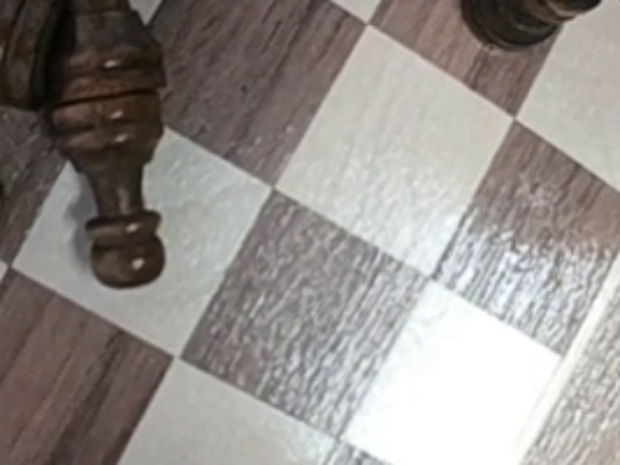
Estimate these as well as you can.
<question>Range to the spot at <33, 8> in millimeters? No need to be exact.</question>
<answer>The estimated depth of the spot at <33, 8> from the camera is 101 mm.</answer>
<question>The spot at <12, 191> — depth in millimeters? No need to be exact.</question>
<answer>The spot at <12, 191> has a depth from the camera of 117 mm.</answer>
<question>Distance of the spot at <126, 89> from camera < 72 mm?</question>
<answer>No.</answer>
